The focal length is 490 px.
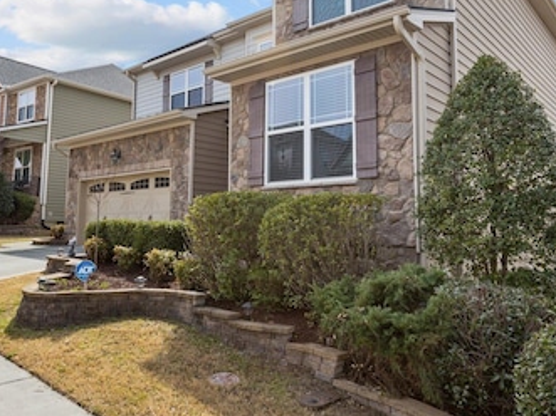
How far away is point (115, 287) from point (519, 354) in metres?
5.34

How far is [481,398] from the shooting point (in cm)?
361

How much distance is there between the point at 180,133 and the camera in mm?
11172

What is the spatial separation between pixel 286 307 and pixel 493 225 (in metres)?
2.50

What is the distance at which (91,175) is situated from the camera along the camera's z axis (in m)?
14.2

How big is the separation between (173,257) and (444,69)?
15.9 ft

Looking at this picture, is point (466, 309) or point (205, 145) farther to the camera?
point (205, 145)

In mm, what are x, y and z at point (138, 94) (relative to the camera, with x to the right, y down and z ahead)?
(-4888, -3994, 16674)

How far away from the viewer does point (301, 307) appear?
5.83 metres

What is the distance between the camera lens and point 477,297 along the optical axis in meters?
3.85

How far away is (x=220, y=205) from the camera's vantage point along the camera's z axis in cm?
626

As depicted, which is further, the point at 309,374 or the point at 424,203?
the point at 424,203

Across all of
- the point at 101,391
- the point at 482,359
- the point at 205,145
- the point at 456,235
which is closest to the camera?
the point at 482,359

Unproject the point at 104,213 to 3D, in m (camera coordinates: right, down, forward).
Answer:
(-4.97, 0.13, 13.88)

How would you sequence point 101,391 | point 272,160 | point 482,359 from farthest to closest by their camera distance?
point 272,160 → point 101,391 → point 482,359

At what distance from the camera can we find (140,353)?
206 inches

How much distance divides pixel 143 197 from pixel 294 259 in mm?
7913

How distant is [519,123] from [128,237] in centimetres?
665

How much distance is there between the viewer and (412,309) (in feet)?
13.4

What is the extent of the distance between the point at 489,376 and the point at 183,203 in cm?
827

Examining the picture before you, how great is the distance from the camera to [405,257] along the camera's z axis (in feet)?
21.1

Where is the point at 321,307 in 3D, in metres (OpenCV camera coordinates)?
(0.41, 0.93, 4.72)

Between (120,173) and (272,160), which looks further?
(120,173)
